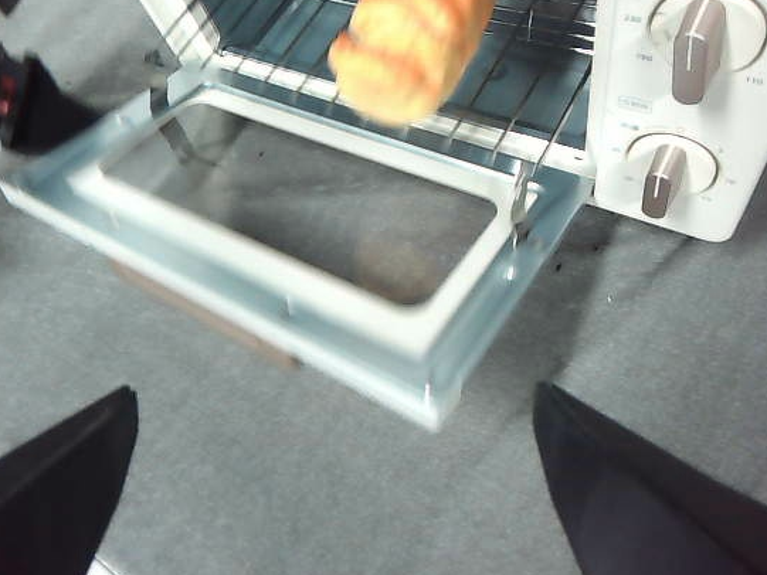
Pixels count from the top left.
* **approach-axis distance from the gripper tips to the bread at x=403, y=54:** 20.3 centimeters
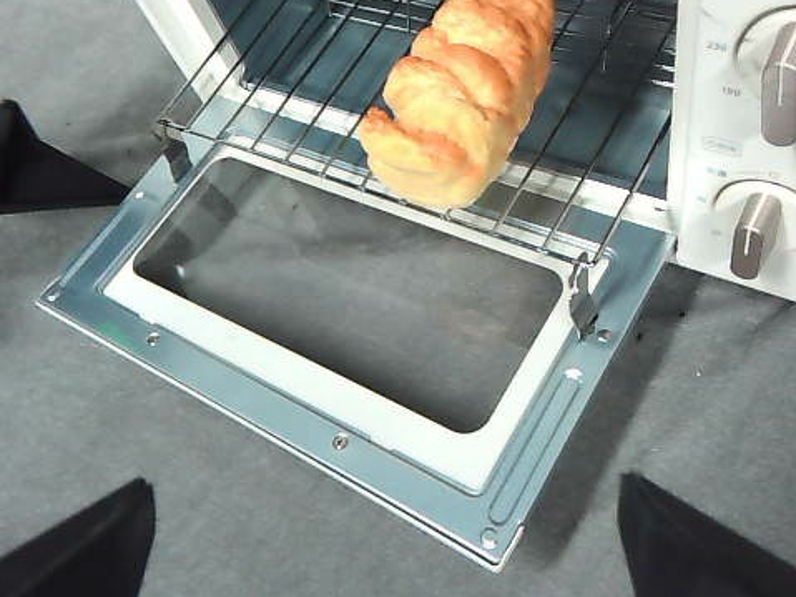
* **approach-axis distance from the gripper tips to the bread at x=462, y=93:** 20.3 centimeters
